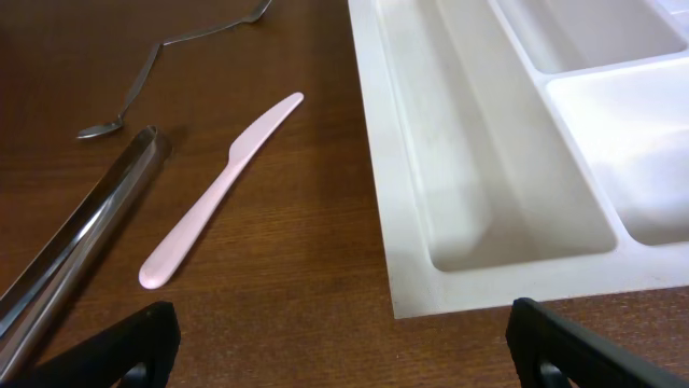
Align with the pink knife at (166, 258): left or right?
Left.
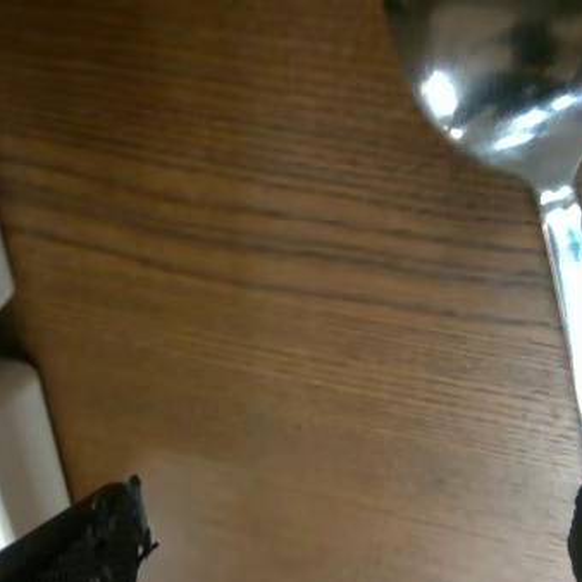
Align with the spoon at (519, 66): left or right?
Right.
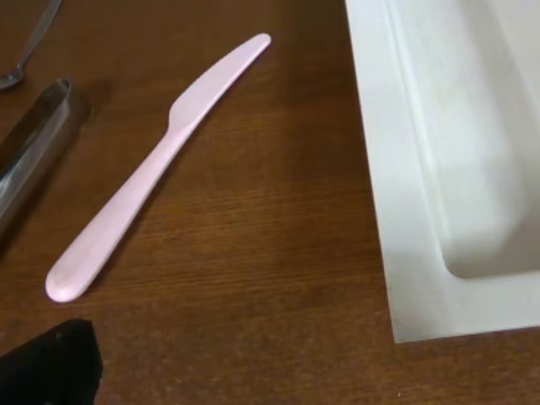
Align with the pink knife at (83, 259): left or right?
Left.
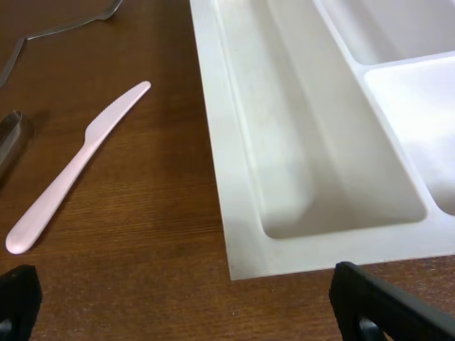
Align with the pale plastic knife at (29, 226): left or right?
Left.
